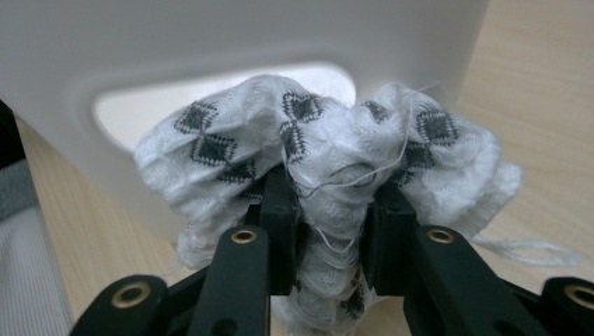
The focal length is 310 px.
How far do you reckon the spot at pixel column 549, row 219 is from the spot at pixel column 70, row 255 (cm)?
Approximately 28.1 cm.
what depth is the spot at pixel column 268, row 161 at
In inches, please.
Around 3.4 in.
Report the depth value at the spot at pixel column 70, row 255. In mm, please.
The depth is 190 mm.
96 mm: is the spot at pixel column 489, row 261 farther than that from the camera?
yes
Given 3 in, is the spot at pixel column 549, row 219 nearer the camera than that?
no
